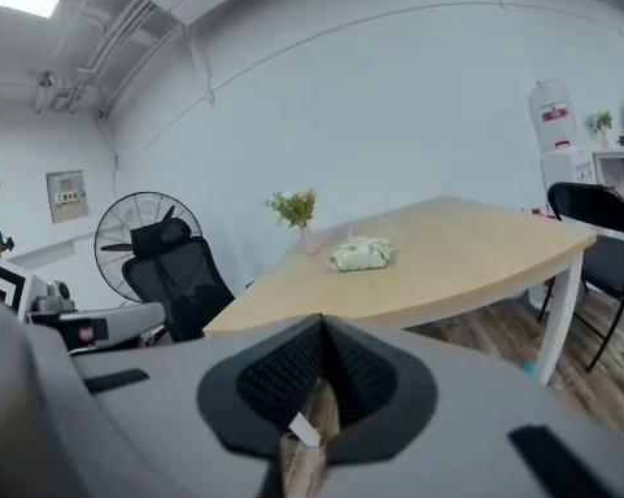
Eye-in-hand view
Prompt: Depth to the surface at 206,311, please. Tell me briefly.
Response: 101.8 centimetres, roughly.

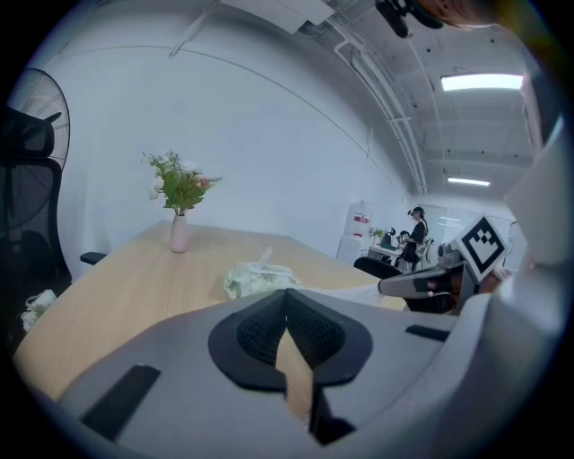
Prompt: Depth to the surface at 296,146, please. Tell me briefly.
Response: 113.0 centimetres, roughly.

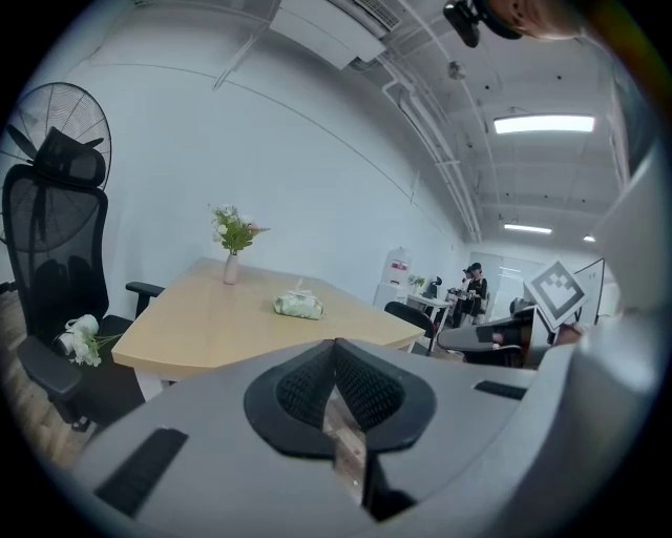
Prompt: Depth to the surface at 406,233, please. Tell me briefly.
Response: 218.2 centimetres, roughly.

